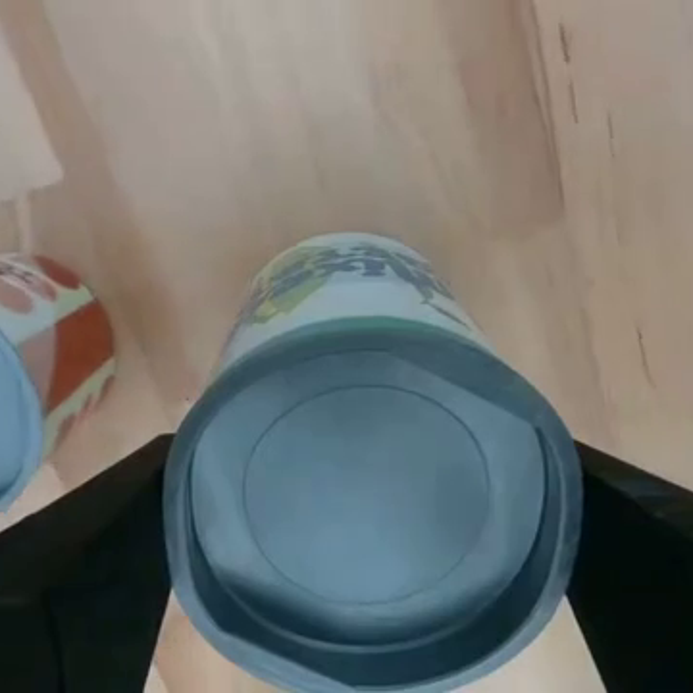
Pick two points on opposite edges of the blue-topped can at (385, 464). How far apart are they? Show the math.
Actual size: about 6.0 cm
Opposite edges: (198, 628), (503, 363)
Apparent size = sqrt((503 - 198)^2 + (628 - 363)^2) = 404 px
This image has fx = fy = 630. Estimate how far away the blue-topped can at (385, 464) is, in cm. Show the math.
Depth = focal length * actual size / apparent size = 630 * 6.0 / 404 = 9.4 cm
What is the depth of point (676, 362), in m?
0.197
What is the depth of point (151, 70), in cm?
17.9
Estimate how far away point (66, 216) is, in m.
0.191
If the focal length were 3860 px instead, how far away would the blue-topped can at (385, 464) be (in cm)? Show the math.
Depth = focal length * actual size / apparent size = 3860 * 6.0 / 404 = 57.3 cm
